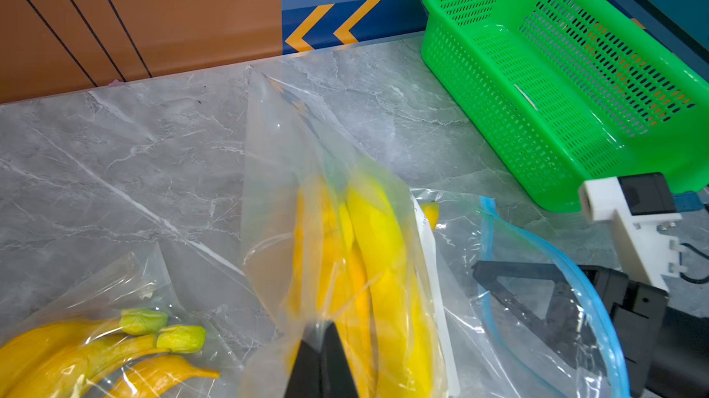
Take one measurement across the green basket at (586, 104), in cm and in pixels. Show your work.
Real size ≈ 27.3 cm
Edges: (504, 162), (626, 17)
Size in the image = √((626 − 504)² + (162 − 17)²) = 189 px
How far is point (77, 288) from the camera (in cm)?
27.3
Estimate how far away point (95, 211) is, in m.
0.31
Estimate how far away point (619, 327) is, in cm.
17.9
